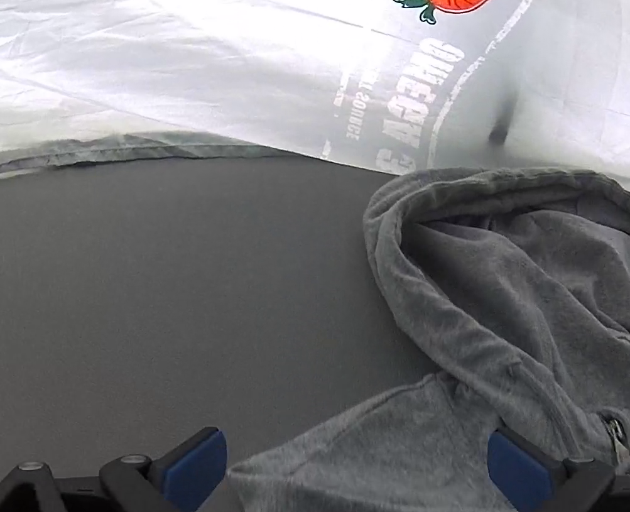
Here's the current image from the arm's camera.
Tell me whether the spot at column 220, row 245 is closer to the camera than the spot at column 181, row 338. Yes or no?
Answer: no
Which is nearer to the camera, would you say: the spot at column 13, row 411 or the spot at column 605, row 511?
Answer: the spot at column 605, row 511
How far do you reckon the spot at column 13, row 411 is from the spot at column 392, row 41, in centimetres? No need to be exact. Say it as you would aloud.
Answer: thirty-two centimetres
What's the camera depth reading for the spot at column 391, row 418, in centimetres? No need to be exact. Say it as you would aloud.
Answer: twenty-one centimetres
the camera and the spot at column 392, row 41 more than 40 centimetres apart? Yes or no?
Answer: no
